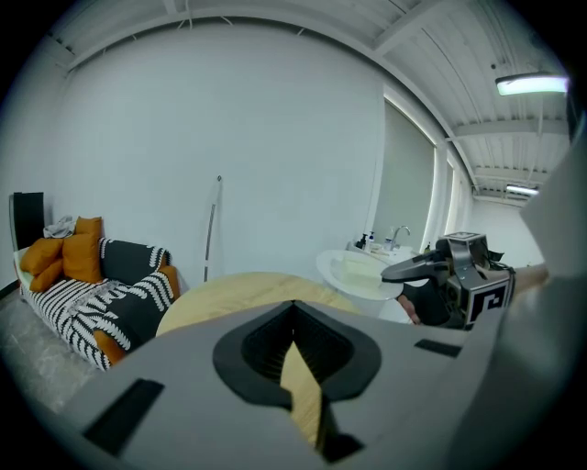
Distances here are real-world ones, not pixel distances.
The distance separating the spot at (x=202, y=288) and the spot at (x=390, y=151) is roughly 189.3cm.
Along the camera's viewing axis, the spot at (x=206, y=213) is 77.0cm out.
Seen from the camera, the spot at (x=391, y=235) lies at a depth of 114.6cm.
